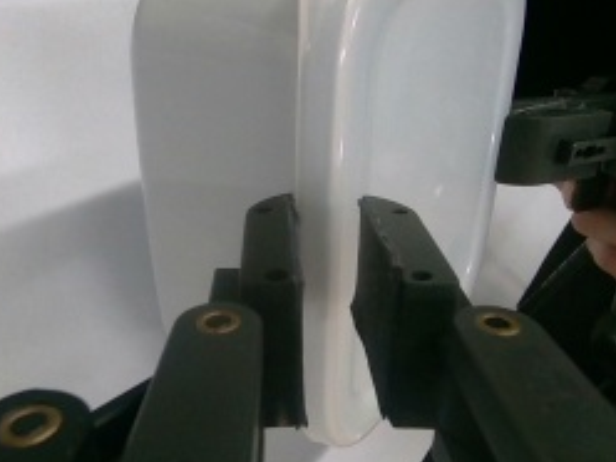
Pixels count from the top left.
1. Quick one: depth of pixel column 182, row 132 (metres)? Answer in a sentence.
In camera coordinates, pixel column 182, row 132 has a depth of 0.140 meters.
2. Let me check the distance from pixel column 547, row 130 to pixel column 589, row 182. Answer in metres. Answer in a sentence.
Between pixel column 547, row 130 and pixel column 589, row 182, the distance is 0.059 meters.
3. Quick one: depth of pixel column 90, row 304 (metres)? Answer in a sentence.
The depth of pixel column 90, row 304 is 0.168 meters.
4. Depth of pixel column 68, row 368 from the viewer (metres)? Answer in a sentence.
As far as I can tell, pixel column 68, row 368 is 0.155 meters from the camera.
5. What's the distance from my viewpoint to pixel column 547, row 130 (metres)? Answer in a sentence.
The camera is separated from pixel column 547, row 130 by 0.187 meters.
